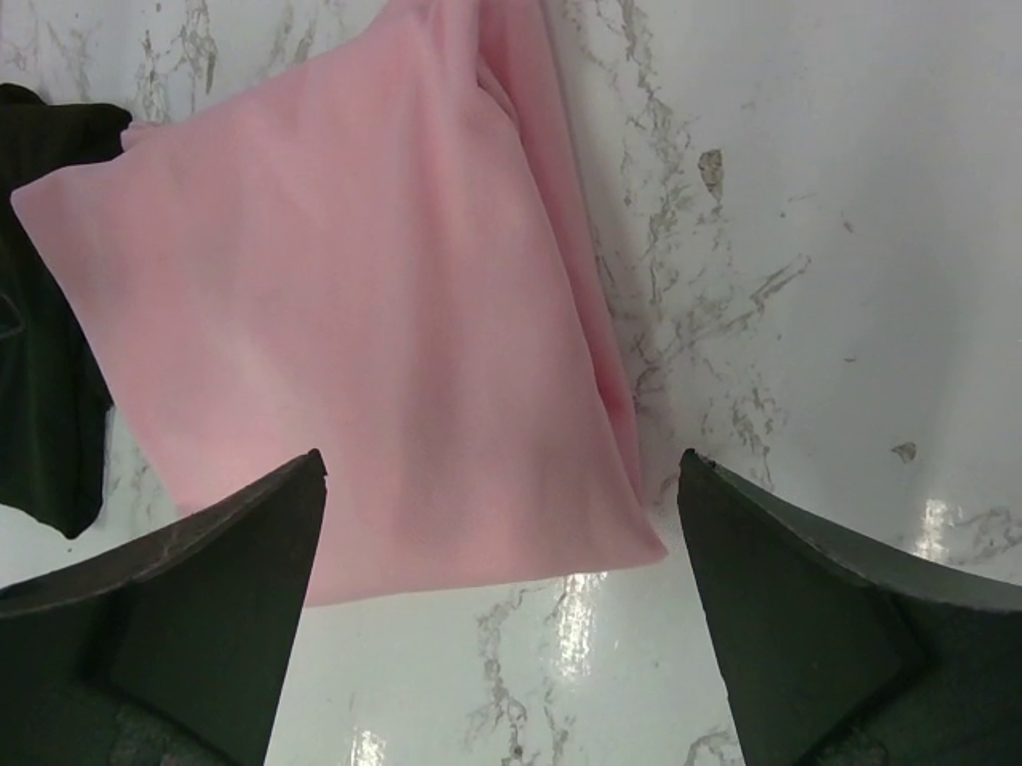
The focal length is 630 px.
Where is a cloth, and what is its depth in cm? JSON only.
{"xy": [342, 264], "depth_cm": 20.7}
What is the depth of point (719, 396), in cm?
18.6
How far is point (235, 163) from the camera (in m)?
0.227
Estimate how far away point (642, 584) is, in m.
0.197
